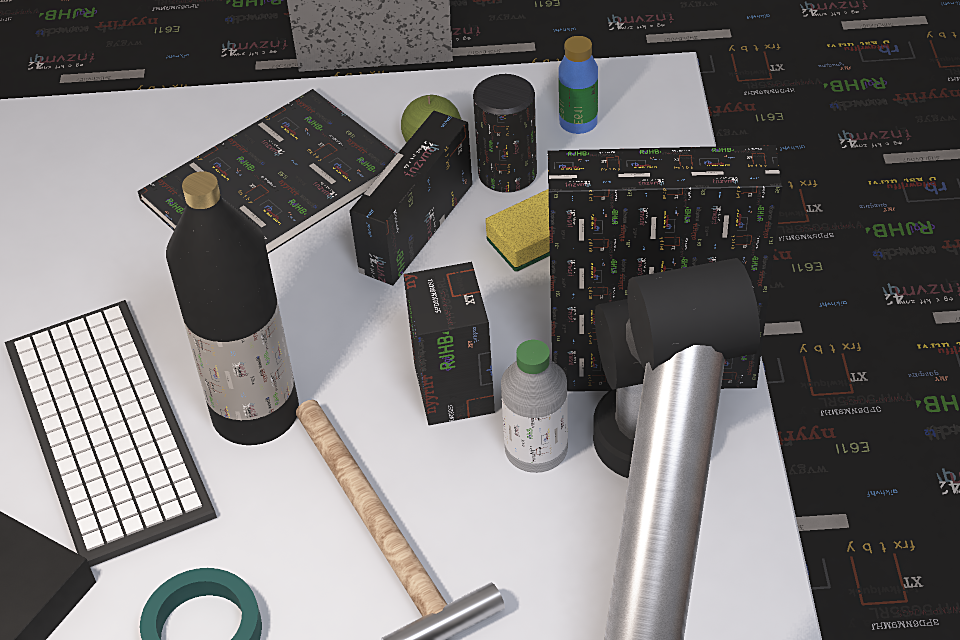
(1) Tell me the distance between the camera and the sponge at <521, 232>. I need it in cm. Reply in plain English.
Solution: Estimated at 171cm.
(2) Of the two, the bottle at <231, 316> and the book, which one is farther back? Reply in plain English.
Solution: The book, I'd say.
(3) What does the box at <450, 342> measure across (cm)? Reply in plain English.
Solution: 7cm
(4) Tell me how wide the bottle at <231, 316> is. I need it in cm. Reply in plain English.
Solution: Around 9cm across.
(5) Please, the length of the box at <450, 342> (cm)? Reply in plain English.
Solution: Looks like 15cm.
